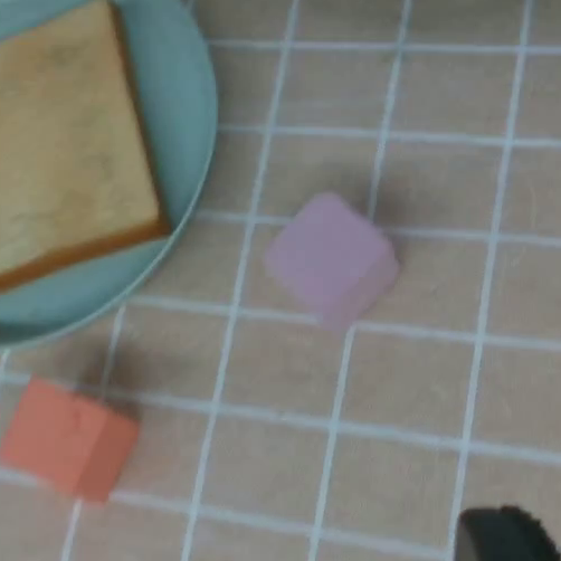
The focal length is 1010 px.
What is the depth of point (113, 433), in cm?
38.3
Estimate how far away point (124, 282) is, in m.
0.422
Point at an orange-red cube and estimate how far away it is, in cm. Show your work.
Location: (68, 443)
Edge pixels: (14, 415), (122, 468)
Size in pixels = √((122 − 14)² + (468 − 415)²) = 120 px
Actual size ≈ 4.6 cm
Distance from the camera = focal length × actual size ÷ size in pixels = 1010 × 4.6 ÷ 120 = 38.7 cm
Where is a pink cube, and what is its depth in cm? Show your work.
Location: (331, 262)
Edge pixels: (293, 221), (373, 302)
Size in pixels = √((373 − 293)² + (302 − 221)²) = 114 px
Actual size ≈ 4.4 cm
Distance from the camera = focal length × actual size ÷ size in pixels = 1010 × 4.4 ÷ 114 = 39.0 cm
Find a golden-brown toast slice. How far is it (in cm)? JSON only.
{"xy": [28, 197], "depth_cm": 42.9}
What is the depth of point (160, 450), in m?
0.400
